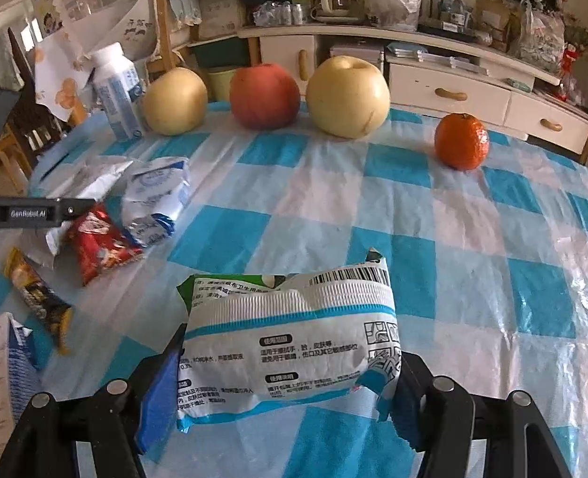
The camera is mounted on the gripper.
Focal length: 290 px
From where the camera stands, is the spot at pixel <211, 362> or the spot at pixel <106, 425> closer? Reply in plain English. -> The spot at pixel <106, 425>.
Tell me the distance between the spot at pixel <217, 84> and the spot at pixel <211, 362>. Reply in plain English. -> Estimated: 149.8 cm.
what is distance between the spot at pixel <370, 298> and the spot at pixel <265, 165>
Reply in plain English. -> Somewhere around 17.6 cm.
How far back from the lens is the spot at pixel <217, 84>? Reply in plain English. -> Roughly 128.3 cm from the viewpoint.
